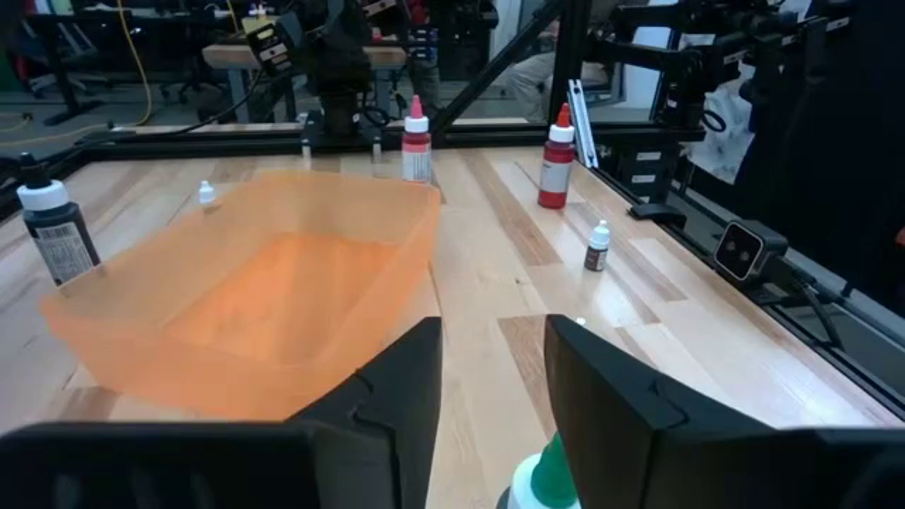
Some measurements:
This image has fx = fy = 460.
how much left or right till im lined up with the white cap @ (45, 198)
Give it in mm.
318 mm left.
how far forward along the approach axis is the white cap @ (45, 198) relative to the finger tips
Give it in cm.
About 23.6 cm.
